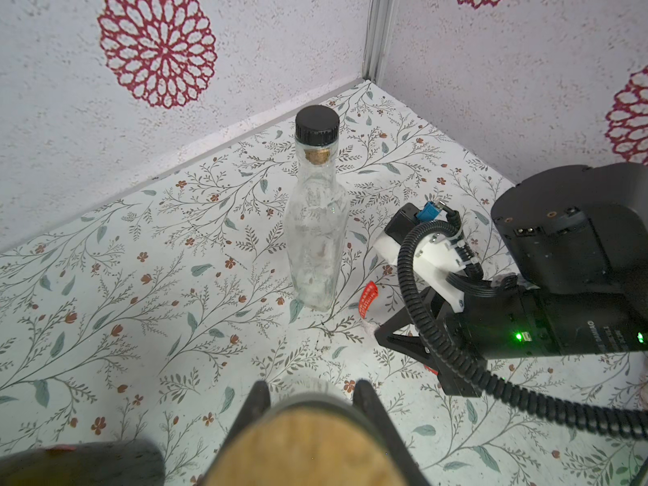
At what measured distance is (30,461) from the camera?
0.18 meters

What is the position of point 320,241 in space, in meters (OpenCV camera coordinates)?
(-0.004, -0.001, 0.253)

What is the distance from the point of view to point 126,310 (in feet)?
1.24

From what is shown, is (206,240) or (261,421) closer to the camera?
(261,421)

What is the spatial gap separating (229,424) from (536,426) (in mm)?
354

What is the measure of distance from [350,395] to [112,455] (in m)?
0.24

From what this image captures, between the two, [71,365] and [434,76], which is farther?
[434,76]

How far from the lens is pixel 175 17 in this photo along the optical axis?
402 mm

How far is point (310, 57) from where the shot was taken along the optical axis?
1.929 feet

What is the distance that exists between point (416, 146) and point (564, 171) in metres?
0.39

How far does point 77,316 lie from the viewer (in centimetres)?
37.3

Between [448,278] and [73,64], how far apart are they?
21.14 inches

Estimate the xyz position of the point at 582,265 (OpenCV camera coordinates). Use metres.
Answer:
(0.145, 0.012, 0.157)

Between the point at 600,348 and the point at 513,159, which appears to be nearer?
the point at 600,348

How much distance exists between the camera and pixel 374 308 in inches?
15.04

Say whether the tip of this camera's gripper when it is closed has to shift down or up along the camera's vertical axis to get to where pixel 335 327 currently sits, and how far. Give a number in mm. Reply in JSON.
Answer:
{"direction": "down", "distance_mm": 58}

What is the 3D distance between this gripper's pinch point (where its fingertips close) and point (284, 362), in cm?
27.3

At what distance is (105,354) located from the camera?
1.146 feet

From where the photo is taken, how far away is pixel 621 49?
373 mm

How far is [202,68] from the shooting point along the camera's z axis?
468mm

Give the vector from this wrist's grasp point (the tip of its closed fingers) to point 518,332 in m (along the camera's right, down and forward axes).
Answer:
(0.144, 0.012, 0.106)

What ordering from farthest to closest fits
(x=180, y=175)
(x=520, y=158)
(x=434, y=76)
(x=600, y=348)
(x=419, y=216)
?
(x=434, y=76)
(x=520, y=158)
(x=180, y=175)
(x=419, y=216)
(x=600, y=348)

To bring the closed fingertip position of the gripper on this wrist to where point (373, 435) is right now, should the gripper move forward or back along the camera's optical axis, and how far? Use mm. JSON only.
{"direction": "back", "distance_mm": 27}

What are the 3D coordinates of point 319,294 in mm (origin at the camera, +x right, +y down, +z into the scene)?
(-6, 60, 338)

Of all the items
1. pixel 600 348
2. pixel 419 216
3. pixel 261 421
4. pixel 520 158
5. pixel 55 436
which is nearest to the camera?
pixel 261 421

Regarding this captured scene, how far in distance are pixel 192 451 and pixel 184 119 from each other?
496mm

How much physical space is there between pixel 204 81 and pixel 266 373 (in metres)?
0.47
